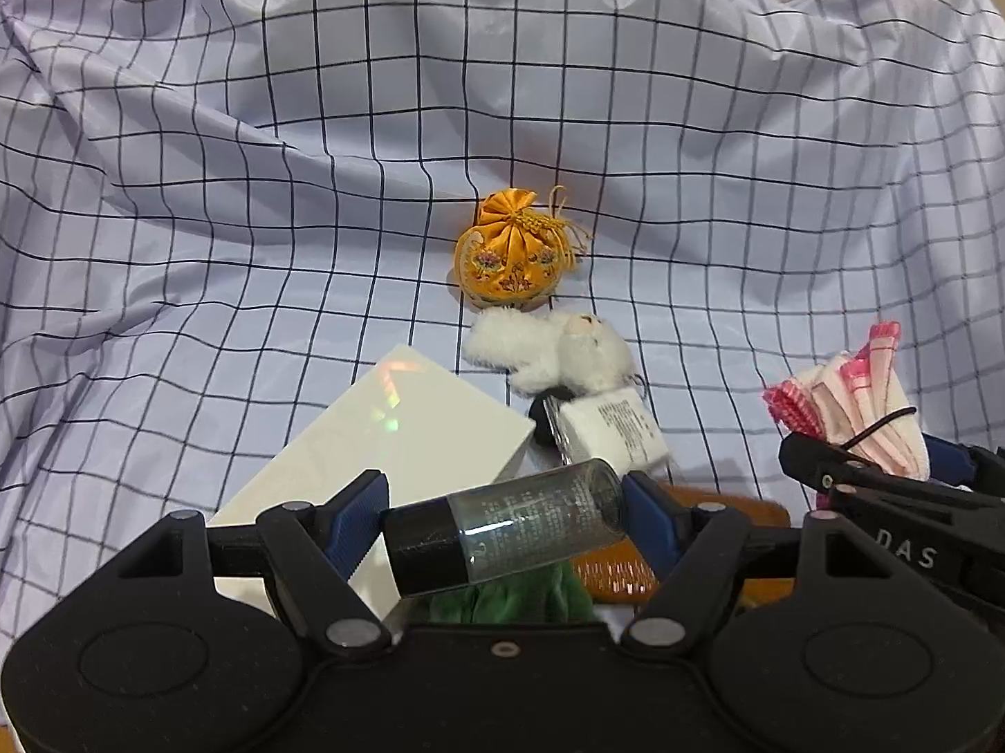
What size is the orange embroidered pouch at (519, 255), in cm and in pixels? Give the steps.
Actual size ≈ 8.7 cm
Endpoints: (519, 188), (519, 308)
Size in the image = 308 − 188 = 120 px
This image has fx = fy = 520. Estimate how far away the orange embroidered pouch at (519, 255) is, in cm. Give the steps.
Distance = focal length × actual size / size in the image = 520 × 8.7 / 120 = 37.7 cm
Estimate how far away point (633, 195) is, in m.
0.372
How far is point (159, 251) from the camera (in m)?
0.327
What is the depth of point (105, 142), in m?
0.262
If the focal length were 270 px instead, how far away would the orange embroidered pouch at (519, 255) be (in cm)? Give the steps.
Distance = focal length × actual size / size in the image = 270 × 8.7 / 120 = 19.6 cm
